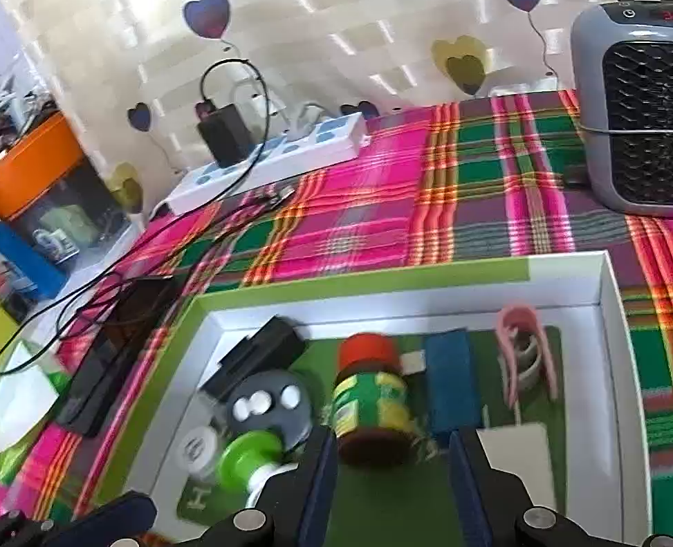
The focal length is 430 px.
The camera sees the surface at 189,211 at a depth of 0.503 meters.
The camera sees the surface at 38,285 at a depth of 0.524 meters.
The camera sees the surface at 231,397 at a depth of 0.206 meters.
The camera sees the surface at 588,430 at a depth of 0.139 meters.
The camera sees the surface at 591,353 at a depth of 0.164 meters.
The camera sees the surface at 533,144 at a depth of 0.324 meters.
